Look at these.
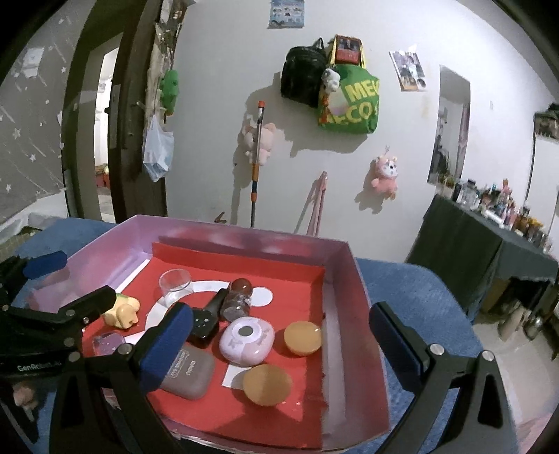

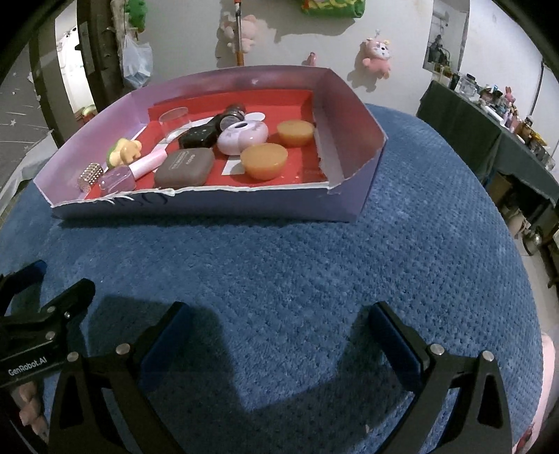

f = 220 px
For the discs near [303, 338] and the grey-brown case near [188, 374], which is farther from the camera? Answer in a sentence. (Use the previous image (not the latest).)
I think the discs.
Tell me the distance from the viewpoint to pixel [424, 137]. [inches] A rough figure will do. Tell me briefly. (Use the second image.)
10 inches from the camera.
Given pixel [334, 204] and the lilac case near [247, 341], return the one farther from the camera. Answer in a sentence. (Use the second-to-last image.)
I'd go with pixel [334, 204].
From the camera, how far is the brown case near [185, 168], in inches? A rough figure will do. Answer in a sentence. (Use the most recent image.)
The camera is 6 inches from the brown case near [185, 168].
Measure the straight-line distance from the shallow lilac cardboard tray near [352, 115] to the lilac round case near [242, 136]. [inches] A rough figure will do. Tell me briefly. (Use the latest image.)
About 4 inches, straight-line.
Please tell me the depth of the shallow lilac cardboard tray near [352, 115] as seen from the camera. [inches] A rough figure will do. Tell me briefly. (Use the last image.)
Roughly 6 inches.
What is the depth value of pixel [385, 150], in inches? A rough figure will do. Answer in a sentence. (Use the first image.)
It's 42 inches away.
